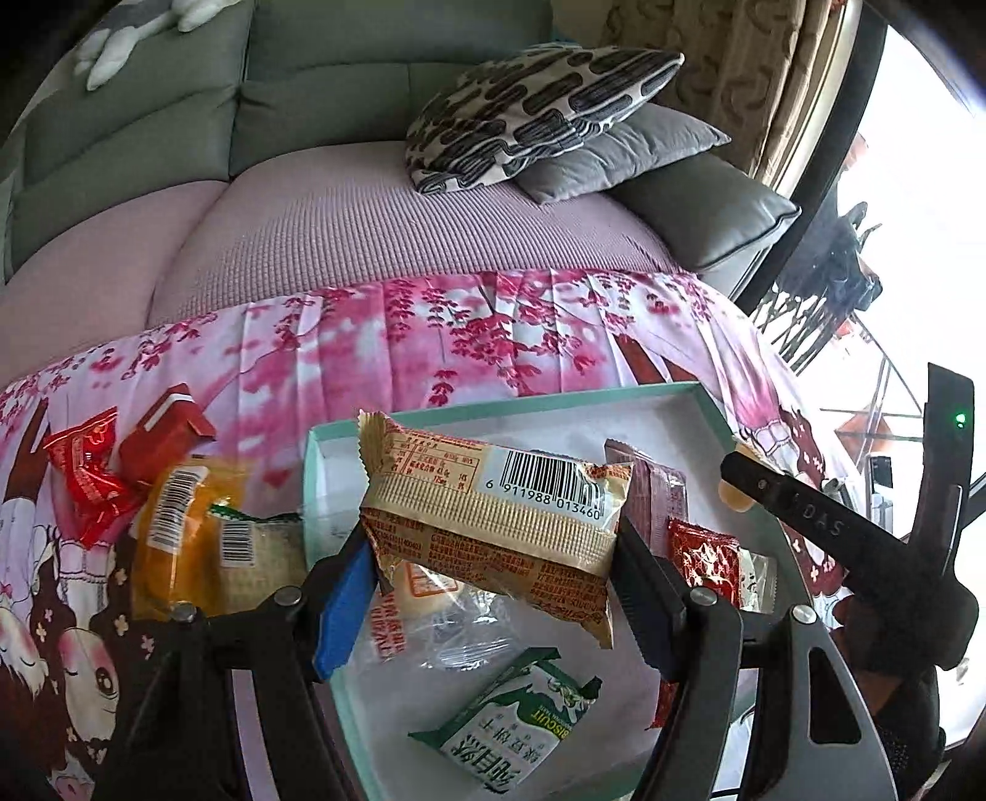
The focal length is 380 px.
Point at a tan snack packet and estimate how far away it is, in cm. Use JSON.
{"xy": [493, 512], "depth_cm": 9.9}
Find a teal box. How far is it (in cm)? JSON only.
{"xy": [512, 404], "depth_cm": 22.8}
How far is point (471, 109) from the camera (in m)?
0.384
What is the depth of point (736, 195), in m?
0.447
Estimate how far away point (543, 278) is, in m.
0.364
